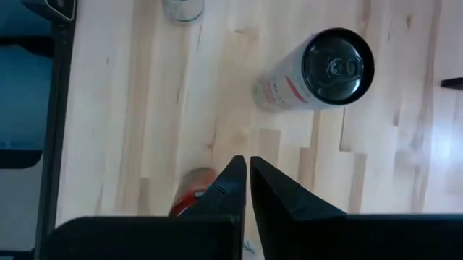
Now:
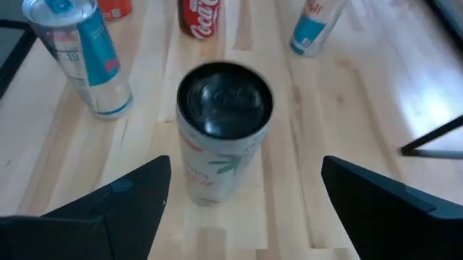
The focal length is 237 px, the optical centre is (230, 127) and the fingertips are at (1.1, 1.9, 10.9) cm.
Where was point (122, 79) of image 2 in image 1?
out of view
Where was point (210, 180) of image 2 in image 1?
[286, 105]
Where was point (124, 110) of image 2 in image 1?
[198, 18]
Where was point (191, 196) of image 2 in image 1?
[257, 104]
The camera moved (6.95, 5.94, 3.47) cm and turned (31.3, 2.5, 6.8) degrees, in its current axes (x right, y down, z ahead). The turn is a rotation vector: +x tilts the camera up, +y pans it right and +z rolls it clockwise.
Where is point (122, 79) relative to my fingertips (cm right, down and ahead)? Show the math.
In image 1: out of view, so can't triangulate
Depth ≈ 26.0 cm
Right of the camera ≈ -12.0 cm
Down from the camera ≈ -5.3 cm
From the fingertips = (right, down, depth) - fingertips = (-12.0, -5.3, 26.0) - (1.1, 1.9, 10.9) = (-13.1, -7.2, 15.1) cm
Between the fingers? no
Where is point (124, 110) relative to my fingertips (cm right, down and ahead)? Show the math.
In image 1: (198, 18)
Lens distortion: small
Without the rotation = (198, 18) rotated by (-31.3, -2.5, -6.8) degrees = (186, 159)
Parallax in x = 186 - 124 = 62 px
Pixels from centre = 186 - 230 = -44 px
Depth = (focal length × move right - pixels from centre × move ahead) / parallax = (237 × 6.95 - (-44) × 3.47) / 62 = (1647.15 - (-152.68)) / 62 = 1799.83 / 62 = 29.0 cm
Right of the camera ≈ -13.1 cm
Down from the camera ≈ -2.2 cm
From the fingertips = (right, down, depth) - fingertips = (-13.1, -2.2, 29.0) - (1.1, 1.9, 10.9) = (-14.2, -4.1, 18.1) cm
Between the fingers? no
